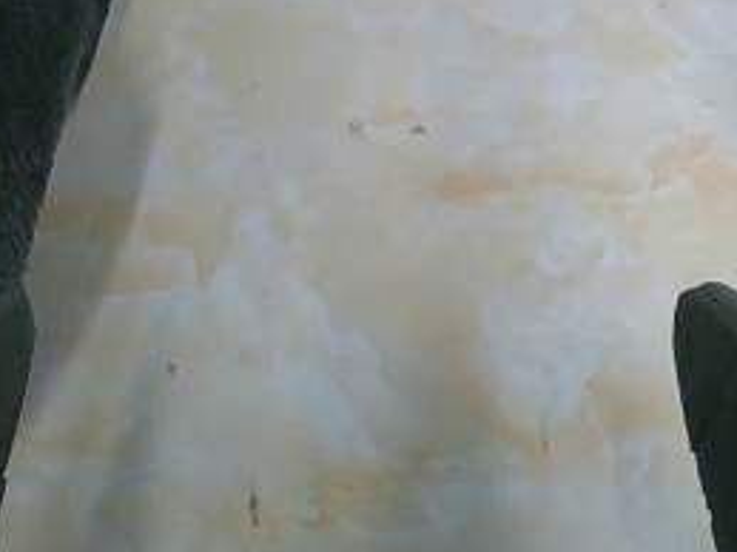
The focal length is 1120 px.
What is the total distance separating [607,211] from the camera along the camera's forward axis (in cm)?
23.8

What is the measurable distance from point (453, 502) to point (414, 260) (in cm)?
5.2

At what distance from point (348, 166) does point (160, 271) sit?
0.156ft

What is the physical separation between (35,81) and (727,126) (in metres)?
0.148

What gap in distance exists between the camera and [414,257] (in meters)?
0.237

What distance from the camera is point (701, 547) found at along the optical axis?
20.5 centimetres

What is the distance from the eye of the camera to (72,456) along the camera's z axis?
0.731ft

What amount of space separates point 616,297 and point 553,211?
2.3cm

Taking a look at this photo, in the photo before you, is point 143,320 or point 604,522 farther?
point 143,320

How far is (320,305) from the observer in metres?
0.234

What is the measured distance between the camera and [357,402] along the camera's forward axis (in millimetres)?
223

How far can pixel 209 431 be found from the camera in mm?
223

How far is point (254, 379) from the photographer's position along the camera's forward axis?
22.8 cm

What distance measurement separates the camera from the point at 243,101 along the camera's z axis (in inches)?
10.25

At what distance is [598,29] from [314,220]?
83mm

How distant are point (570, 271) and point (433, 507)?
0.186 feet

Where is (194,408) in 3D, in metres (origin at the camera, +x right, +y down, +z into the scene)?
(-0.035, 0.026, 0.226)

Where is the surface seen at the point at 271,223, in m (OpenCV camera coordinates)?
(-0.021, -0.012, 0.244)

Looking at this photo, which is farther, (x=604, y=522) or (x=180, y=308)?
(x=180, y=308)

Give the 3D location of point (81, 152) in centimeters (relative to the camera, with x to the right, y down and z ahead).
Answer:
(-6.7, -2.9, 25.7)
